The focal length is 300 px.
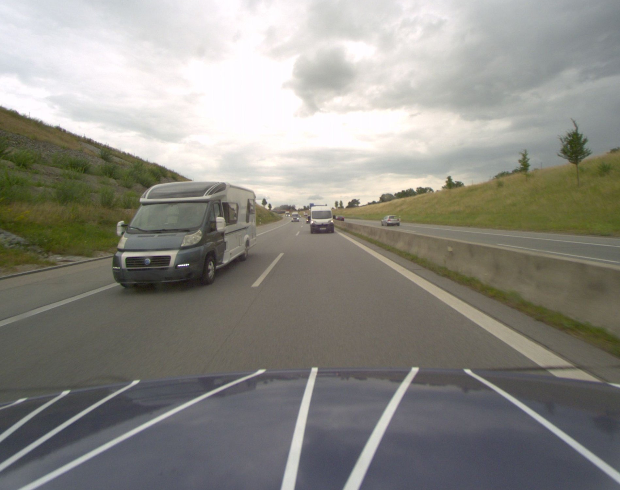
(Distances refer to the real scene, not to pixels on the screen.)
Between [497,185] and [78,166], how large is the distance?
54727 millimetres

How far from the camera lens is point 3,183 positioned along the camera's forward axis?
51.1ft

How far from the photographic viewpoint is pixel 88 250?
13.5 m

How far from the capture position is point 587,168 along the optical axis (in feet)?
101

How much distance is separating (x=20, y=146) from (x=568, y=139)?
5377cm

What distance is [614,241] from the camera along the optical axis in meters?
15.8

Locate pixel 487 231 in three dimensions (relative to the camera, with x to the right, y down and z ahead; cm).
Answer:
(1548, -128, 2548)

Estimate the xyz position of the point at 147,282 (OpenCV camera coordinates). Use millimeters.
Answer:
(-3384, 759, 6410)

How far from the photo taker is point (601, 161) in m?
31.5

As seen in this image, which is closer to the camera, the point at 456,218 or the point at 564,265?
the point at 564,265

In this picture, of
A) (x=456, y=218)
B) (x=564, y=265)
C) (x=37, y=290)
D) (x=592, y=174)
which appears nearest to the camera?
(x=37, y=290)

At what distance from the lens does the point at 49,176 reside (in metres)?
24.9

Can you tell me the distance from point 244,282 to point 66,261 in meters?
9.41

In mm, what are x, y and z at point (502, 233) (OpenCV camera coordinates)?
(15144, -999, 23011)

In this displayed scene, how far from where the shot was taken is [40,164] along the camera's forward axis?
85.8 ft

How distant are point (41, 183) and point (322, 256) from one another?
21.6 metres

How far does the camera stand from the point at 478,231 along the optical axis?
25.0m

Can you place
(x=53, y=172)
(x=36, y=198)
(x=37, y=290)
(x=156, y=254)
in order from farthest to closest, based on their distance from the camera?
1. (x=53, y=172)
2. (x=36, y=198)
3. (x=37, y=290)
4. (x=156, y=254)

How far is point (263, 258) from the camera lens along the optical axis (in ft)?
39.9

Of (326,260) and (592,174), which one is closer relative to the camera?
(326,260)

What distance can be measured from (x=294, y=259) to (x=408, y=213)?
56.8 metres

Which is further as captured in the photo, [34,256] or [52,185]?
[52,185]

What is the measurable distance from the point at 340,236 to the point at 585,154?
2625 centimetres
